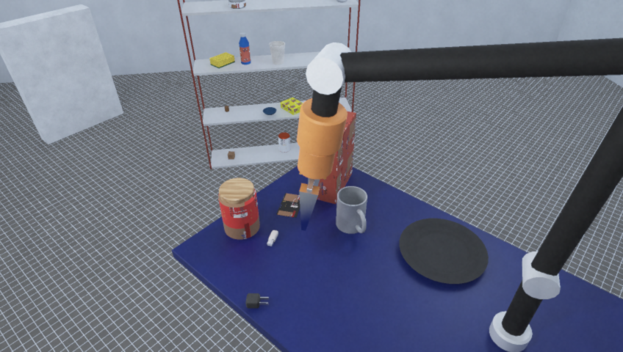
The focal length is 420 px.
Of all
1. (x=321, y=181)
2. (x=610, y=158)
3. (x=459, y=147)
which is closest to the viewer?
(x=610, y=158)

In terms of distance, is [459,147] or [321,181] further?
[459,147]

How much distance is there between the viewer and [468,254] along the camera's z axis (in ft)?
3.151

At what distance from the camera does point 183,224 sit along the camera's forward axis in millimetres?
2183

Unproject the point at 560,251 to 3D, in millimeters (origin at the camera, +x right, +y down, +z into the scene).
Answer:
(373, 114, 624)

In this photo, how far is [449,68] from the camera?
0.510 metres

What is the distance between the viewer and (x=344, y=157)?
1.071m

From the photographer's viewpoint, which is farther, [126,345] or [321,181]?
[126,345]

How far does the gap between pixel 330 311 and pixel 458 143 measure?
2190 mm

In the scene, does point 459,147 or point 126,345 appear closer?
point 126,345

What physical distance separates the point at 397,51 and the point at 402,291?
1.786 feet

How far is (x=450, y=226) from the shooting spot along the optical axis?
40.21 inches

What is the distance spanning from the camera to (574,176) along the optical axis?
248.5 centimetres

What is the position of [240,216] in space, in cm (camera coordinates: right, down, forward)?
(-16.2, 9.3, 95.3)

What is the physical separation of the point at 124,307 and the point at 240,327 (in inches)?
20.53

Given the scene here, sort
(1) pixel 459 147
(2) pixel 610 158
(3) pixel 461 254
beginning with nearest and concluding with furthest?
(2) pixel 610 158, (3) pixel 461 254, (1) pixel 459 147

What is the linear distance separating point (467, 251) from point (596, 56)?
599mm

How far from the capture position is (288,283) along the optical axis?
0.905m

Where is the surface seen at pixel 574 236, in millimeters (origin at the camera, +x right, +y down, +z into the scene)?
(380, 87, 600)

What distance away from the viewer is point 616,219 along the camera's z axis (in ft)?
7.206

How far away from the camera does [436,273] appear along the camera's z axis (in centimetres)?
91.1

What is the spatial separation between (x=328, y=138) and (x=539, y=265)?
0.392m

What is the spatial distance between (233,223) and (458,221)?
55.9 cm
